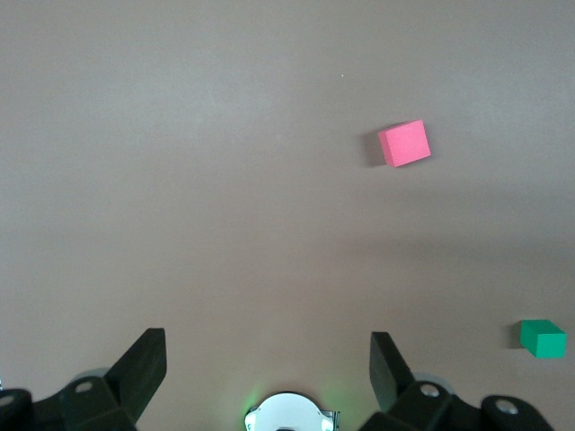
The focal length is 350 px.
Please determine how far apart point (x=526, y=253) and point (x=201, y=170) are. Use centimetres. No need to be exact. Just the number. Answer: 62
How far is point (x=301, y=339) from where the picture was taken? Use centimetres. No need to be exact. Just the number. Answer: 71
Point (x=192, y=391) or point (x=526, y=253): which one is nearer the camera? Answer: point (x=526, y=253)
Is point (x=310, y=60) or is point (x=206, y=252) the farther one from the camera? Answer: point (x=206, y=252)
How far is point (x=201, y=170) from where the picture was taken? Use centimetres. No need to be exact. Just the number. Answer: 64
What's the distance to point (x=438, y=306) from the camera position? Use centimetres. No need to be exact. Just the number. Answer: 67
Find the distance between point (x=301, y=339) and point (x=192, y=391). Use centimetres. No need to be exact. Just the number. Answer: 27
